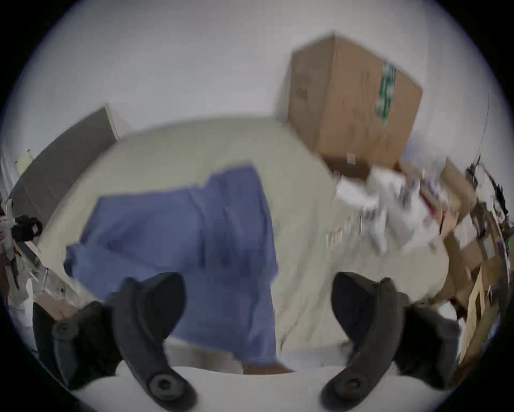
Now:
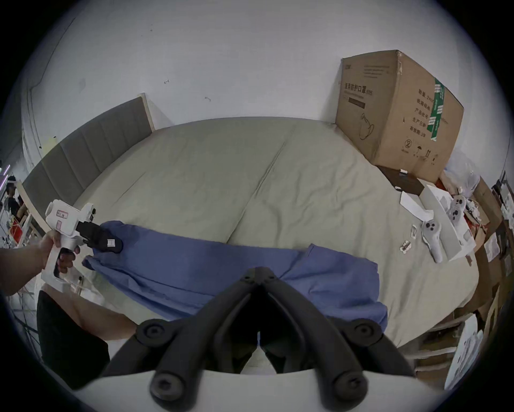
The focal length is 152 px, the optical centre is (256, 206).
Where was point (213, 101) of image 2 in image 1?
[168, 105]
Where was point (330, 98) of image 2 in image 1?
[281, 92]
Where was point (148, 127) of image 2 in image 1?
[112, 135]
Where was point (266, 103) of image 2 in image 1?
[218, 104]
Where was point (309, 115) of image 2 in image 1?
[260, 111]
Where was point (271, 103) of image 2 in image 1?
[222, 103]
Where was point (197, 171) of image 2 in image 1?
[143, 179]
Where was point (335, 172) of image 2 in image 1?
[265, 165]
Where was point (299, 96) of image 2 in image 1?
[250, 93]
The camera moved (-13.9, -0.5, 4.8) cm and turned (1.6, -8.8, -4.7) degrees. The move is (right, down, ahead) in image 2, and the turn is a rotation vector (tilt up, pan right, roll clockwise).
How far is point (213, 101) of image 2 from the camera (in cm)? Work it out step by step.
Match in image 1: (168, 105)
Lens distortion: too large to triangulate
Estimated depth ≈ 91.5 cm
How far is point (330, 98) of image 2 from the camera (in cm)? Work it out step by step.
Match in image 1: (281, 92)
Lens distortion: too large to triangulate
Estimated depth ≈ 79.8 cm
